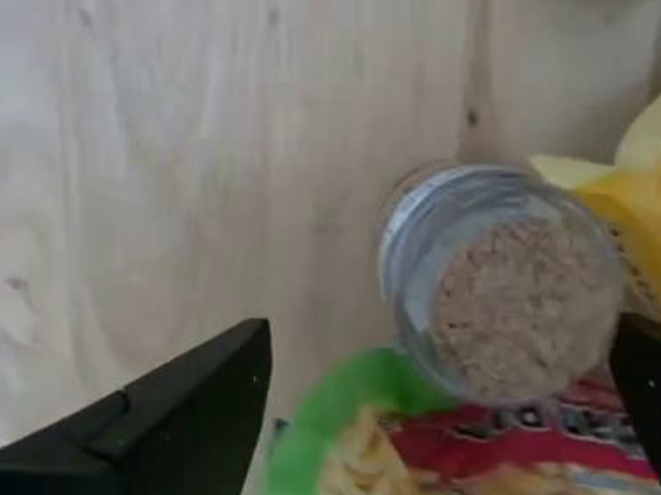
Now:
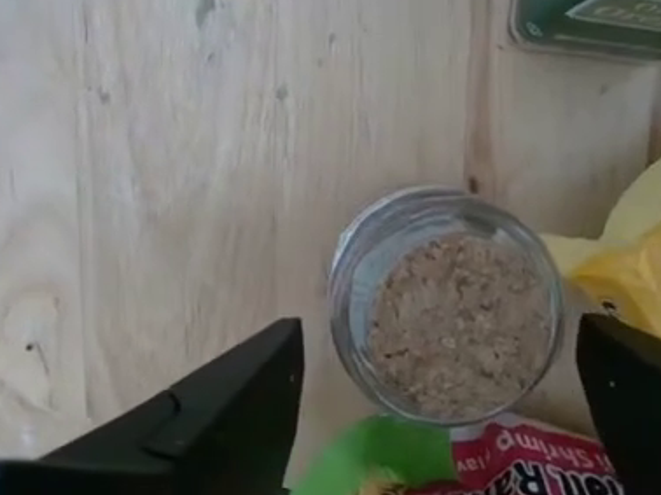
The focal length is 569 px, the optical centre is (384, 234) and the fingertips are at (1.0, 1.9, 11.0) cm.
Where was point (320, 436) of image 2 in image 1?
[317, 370]
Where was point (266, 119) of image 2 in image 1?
[257, 47]
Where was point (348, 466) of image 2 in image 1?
[346, 397]
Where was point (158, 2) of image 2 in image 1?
out of view
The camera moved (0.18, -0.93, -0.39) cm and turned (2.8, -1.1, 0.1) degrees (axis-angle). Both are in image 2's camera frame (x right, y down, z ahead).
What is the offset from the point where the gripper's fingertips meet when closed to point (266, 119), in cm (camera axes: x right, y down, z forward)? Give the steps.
Same point in image 1: (257, 47)
Lens distortion: small
Corrected for the turn = (257, 47) rotated by (-2.8, 1.1, -0.1) degrees = (270, 78)
Disparity in y = 78 − 119 = -41 px
Pixels from centre = 78 − 234 = -156 px
Depth = (focal length × move down − pixels from centre × move ahead) / disparity = (569 × (-0.93) − (-156) × (-0.39)) / (-41) = (-529.17 − 60.84) / (-41) = -590.01 / (-41) = 14.4 cm
Right of the camera = (x − centre x) × depth / focal length = (266 − 384) × 14.4 / 569 = -3.0 cm
Down from the camera = (y − centre y) × depth / focal length = (119 − 234) × 14.4 / 569 = -2.9 cm
Offset = (right, down, depth) − fingertips = (-3.0, -2.9, 14.4) − (1.0, 1.9, 11.0) = (-4.0, -4.8, 3.4) cm
Between the fingers? no
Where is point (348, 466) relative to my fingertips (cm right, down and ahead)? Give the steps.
Same point in image 1: (346, 397)
Lens distortion: small
Corrected for the turn = (346, 397) rotated by (-2.8, 1.1, -0.1) degrees = (357, 427)
Disparity in y = 427 − 466 = -39 px
Pixels from centre = 427 − 234 = 193 px
Depth = (focal length × move down − pixels from centre × move ahead) / disparity = (569 × (-0.93) − 193 × (-0.39)) / (-39) = (-529.17 − (-75.27)) / (-39) = -453.9 / (-39) = 11.6 cm
Right of the camera = (x − centre x) × depth / focal length = (348 − 384) × 11.6 / 569 = -0.7 cm
Down from the camera = (y − centre y) × depth / focal length = (466 − 234) × 11.6 / 569 = 4.7 cm
Offset = (right, down, depth) − fingertips = (-0.7, 4.7, 11.6) − (1.0, 1.9, 11.0) = (-1.7, 2.8, 0.6) cm
Between the fingers? no
